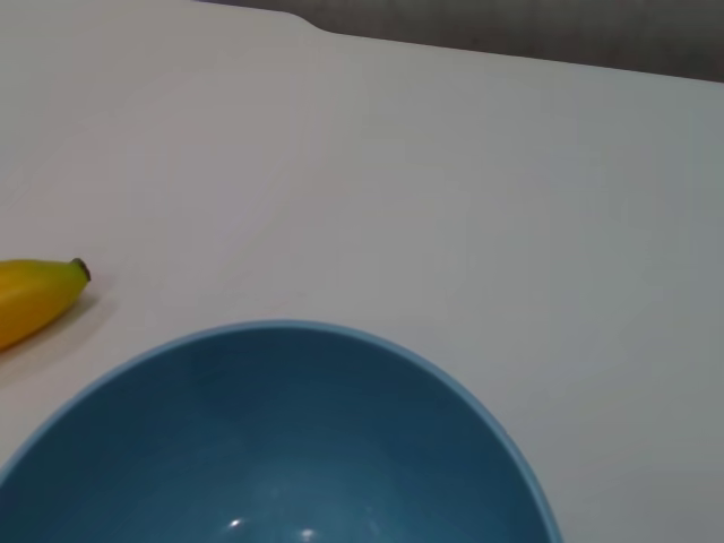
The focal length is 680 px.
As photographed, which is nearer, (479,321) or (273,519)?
(273,519)

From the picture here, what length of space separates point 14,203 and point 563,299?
312 millimetres

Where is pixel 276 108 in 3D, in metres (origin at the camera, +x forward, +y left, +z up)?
(0.462, 0.063, 0.111)

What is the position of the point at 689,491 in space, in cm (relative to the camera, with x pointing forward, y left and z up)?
(24.9, -11.5, -7.9)

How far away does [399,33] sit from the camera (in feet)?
1.85

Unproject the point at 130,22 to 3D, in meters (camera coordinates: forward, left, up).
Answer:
(0.577, 0.199, 0.210)

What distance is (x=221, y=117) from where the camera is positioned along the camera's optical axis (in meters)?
0.46

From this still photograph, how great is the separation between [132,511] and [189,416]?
3.5 cm

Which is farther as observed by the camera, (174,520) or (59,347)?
(59,347)

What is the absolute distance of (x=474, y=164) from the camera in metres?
0.40

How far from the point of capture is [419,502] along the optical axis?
0.780 feet

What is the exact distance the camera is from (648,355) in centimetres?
29.4

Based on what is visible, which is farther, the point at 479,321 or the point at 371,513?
the point at 479,321

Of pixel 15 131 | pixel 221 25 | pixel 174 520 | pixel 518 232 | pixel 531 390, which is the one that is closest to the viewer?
pixel 174 520

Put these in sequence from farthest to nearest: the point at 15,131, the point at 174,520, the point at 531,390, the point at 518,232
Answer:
the point at 15,131 > the point at 518,232 > the point at 531,390 > the point at 174,520

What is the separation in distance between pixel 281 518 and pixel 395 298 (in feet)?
0.39

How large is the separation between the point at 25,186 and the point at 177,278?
13.9 cm

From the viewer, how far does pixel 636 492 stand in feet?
0.82

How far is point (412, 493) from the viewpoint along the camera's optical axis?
240 mm

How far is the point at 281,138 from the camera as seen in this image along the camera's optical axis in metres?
0.43

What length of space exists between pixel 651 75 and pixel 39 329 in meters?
0.40

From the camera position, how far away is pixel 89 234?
14.79 inches

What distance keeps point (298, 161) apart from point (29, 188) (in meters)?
0.16
